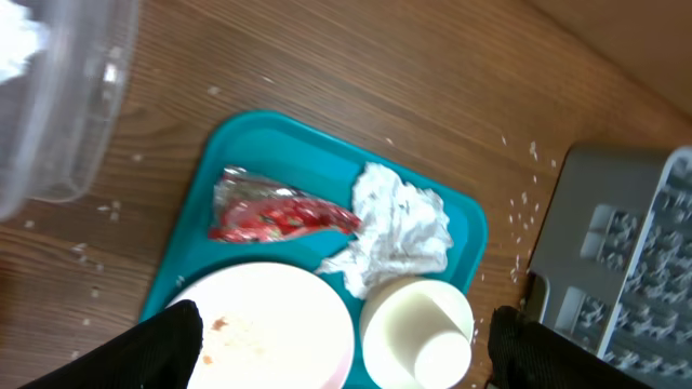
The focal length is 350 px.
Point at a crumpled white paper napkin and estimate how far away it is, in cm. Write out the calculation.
Pixel: (399, 226)
Opposite edges: (370, 292), (417, 187)
Apparent span = √((417 - 370)² + (292 - 187)²) = 115 px
True span ≈ 11.4 cm
Distance from the camera = focal length · true span / apparent span = 350 · 11.4 / 115 = 34.7 cm
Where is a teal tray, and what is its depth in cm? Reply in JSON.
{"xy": [303, 151], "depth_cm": 32.4}
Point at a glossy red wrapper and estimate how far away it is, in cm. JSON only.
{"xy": [275, 214], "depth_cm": 29.5}
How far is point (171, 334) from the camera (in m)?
0.079
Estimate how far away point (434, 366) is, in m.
0.298
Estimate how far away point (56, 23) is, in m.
0.172
